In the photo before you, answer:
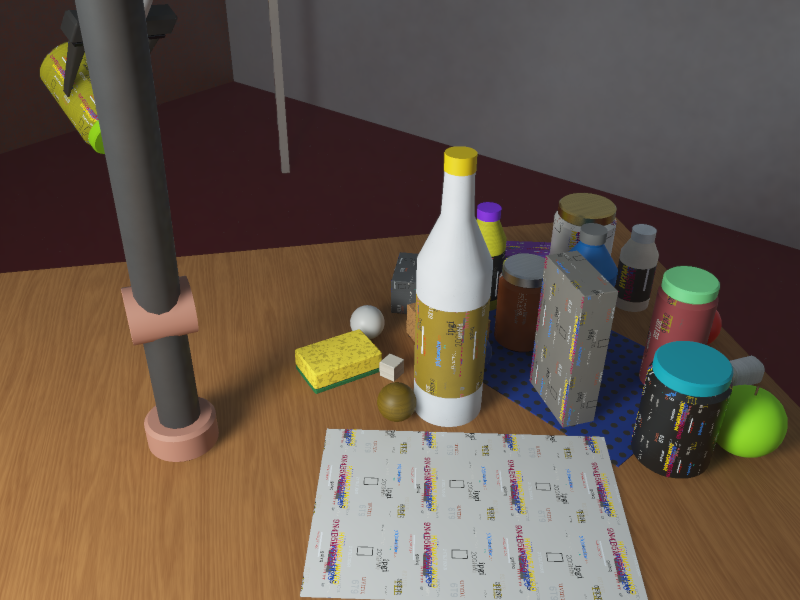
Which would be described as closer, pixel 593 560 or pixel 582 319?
pixel 593 560

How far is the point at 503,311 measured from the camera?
0.940 metres

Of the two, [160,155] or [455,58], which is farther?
[455,58]

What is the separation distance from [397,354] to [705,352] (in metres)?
0.359

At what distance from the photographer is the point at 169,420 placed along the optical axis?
0.788 m

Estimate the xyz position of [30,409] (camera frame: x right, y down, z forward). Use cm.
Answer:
(-40.9, 12.1, 86.8)

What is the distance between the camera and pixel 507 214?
3266mm

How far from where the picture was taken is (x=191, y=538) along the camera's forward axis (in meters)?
0.721

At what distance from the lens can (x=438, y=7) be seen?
11.799ft

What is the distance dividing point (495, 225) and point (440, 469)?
0.334 m

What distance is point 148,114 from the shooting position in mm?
563

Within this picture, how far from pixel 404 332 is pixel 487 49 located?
110.79 inches

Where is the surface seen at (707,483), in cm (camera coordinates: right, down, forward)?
(30.8, 18.4, 78.5)

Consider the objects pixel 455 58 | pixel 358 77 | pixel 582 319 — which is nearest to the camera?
pixel 582 319

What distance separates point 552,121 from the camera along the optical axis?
136.90 inches

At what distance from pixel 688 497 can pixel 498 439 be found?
0.195 meters

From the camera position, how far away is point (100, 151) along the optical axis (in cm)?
107.7
